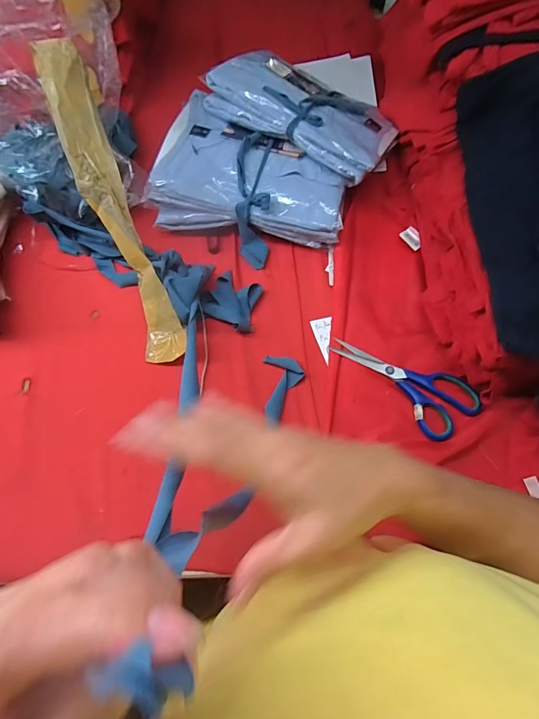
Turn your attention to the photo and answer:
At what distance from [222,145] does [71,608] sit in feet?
1.835

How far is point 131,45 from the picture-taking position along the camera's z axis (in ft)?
1.982

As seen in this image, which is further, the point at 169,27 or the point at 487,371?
the point at 169,27

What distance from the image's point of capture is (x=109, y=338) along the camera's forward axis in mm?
501

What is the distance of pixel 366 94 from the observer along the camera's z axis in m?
0.663

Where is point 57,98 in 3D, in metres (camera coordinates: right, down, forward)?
(-0.230, -0.283, 0.416)

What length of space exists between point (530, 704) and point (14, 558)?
458 mm

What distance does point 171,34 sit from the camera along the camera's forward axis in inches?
29.35

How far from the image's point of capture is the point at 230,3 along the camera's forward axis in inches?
30.45

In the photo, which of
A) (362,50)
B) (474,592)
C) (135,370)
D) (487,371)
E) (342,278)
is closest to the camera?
(474,592)

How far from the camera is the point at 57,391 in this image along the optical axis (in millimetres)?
471

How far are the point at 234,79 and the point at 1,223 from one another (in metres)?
0.379

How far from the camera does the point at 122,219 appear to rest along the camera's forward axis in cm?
46.2

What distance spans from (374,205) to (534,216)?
214mm

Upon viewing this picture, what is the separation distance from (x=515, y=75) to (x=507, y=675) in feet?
2.048

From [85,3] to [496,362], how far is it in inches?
26.23

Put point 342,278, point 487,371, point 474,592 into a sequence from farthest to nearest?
point 342,278
point 487,371
point 474,592

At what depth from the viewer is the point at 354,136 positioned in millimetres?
531

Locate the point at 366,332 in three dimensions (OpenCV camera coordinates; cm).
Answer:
(12.7, -3.5, 50.1)

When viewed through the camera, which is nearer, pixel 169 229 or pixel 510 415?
pixel 510 415

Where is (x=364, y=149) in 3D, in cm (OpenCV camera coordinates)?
(12.8, -28.2, 51.5)

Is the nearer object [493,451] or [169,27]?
[493,451]

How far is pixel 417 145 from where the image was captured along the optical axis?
55.9 cm
